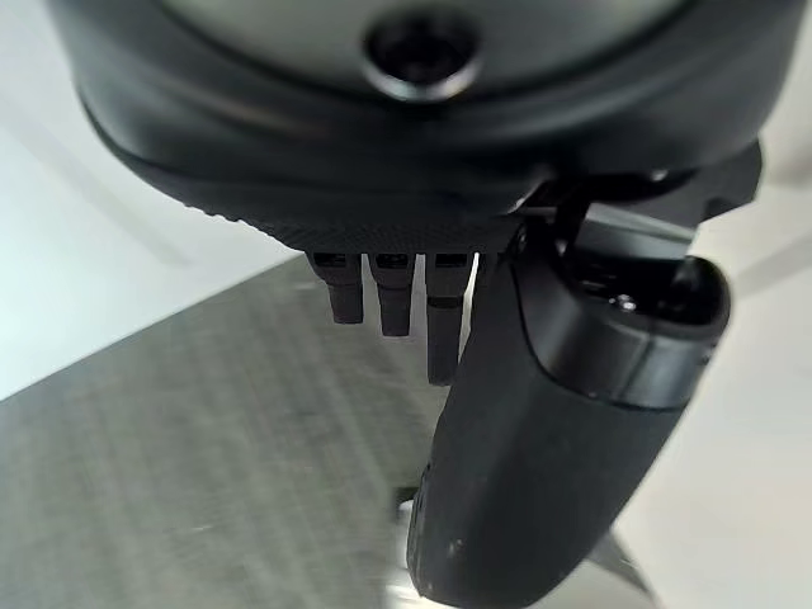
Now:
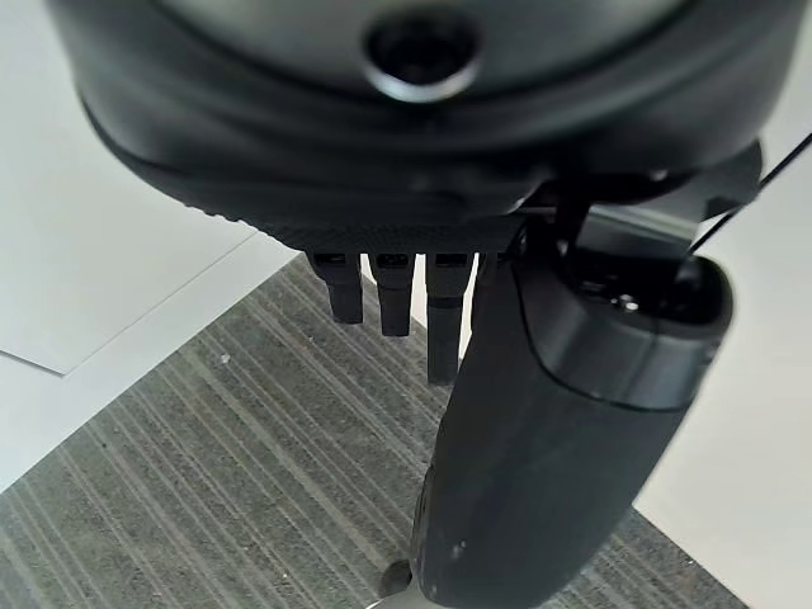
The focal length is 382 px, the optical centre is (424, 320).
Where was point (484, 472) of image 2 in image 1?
on the gripper
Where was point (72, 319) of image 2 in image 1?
[165, 220]
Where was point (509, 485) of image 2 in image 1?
on the gripper
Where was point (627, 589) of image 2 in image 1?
hidden
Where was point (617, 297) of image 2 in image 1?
on the gripper
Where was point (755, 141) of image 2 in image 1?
on the gripper
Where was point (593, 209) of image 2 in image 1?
on the gripper
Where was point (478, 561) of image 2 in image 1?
on the gripper
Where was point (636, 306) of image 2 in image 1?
on the gripper
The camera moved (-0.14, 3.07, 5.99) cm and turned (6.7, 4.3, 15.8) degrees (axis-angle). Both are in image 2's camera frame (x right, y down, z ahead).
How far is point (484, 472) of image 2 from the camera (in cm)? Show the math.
Same point in image 1: it moves with the camera, so can't triangulate
Depth by eye ≈ 6.5 cm
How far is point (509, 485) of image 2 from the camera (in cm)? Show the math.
Same point in image 1: it moves with the camera, so can't triangulate
Depth by eye ≈ 6.3 cm
